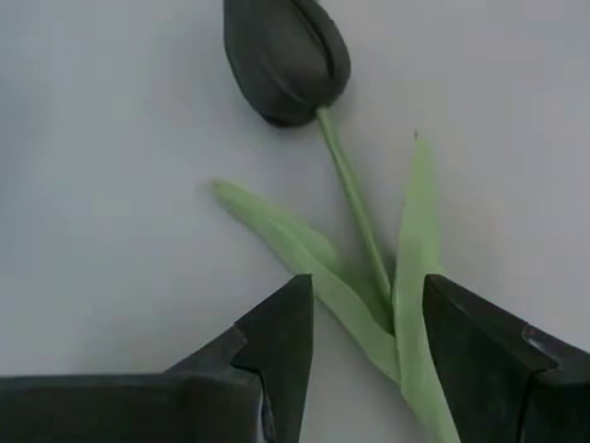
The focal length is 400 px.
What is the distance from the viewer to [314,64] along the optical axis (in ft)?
0.42

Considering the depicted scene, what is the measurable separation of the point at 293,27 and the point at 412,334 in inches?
4.09

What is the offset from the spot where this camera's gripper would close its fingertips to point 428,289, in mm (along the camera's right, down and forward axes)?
(13, -3, -10)

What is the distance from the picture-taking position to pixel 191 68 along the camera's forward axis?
0.476 feet

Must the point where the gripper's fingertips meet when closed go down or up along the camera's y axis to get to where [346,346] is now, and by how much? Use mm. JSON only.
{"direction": "down", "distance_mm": 20}

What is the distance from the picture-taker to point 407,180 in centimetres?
14.1

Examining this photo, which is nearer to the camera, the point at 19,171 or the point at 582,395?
the point at 582,395

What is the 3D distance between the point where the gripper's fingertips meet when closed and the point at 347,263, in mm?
25

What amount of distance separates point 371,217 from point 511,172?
5.9 cm

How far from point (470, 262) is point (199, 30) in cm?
12.9

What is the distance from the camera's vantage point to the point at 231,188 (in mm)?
135

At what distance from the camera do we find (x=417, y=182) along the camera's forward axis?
14.1 cm

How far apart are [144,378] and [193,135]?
0.373 feet

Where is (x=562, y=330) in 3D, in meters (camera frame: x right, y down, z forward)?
(0.096, 0.039, 0.133)

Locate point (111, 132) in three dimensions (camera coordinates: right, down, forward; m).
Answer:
(-0.061, -0.030, 0.138)

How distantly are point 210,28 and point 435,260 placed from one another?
116mm

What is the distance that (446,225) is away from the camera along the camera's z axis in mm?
138

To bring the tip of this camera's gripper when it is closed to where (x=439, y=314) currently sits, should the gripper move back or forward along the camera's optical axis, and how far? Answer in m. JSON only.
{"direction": "back", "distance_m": 0.019}

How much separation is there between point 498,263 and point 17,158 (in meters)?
0.17

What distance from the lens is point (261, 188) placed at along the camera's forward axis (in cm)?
13.7

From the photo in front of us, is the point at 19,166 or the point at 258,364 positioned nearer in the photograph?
the point at 258,364

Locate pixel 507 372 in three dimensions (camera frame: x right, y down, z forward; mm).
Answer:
(35, 25, 61)

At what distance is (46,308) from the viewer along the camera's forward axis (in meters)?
0.12

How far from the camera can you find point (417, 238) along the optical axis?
13.4 cm

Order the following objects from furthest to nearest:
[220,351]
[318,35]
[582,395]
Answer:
[318,35]
[220,351]
[582,395]

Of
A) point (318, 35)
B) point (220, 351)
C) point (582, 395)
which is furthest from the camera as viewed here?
point (318, 35)

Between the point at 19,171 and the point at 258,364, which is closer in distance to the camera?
the point at 258,364
